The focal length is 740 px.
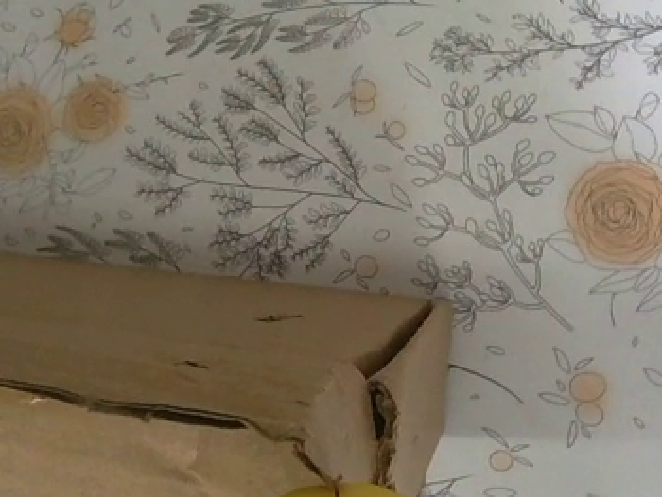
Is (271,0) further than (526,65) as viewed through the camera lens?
Yes

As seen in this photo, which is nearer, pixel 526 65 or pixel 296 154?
pixel 526 65

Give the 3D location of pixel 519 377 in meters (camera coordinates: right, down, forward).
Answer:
(0.071, 0.048, 0.278)

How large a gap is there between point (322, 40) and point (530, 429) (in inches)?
6.78

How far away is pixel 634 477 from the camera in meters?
0.268

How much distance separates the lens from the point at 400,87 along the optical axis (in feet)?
0.952

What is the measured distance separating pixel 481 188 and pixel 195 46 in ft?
0.437

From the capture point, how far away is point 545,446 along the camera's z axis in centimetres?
27.6

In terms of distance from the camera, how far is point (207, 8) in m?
0.310

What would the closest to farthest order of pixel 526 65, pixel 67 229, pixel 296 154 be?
pixel 526 65
pixel 296 154
pixel 67 229

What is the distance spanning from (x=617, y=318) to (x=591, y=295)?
0.49 inches

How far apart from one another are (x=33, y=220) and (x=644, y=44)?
0.262 meters

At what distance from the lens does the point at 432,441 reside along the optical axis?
0.829 ft

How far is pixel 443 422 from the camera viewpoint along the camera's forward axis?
0.919 feet

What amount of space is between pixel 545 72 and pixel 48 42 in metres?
0.214

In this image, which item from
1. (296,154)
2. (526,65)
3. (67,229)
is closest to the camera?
(526,65)

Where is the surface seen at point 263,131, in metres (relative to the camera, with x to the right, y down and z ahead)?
(-0.028, -0.048, 0.303)

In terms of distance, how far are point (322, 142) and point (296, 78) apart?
0.095ft

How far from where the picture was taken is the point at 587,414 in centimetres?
27.2

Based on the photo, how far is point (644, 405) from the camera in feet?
0.879

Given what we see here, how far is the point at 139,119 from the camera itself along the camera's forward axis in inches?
12.46

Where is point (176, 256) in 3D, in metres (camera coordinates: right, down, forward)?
(-0.065, 0.003, 0.312)

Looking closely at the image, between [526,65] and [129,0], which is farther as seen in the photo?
[129,0]
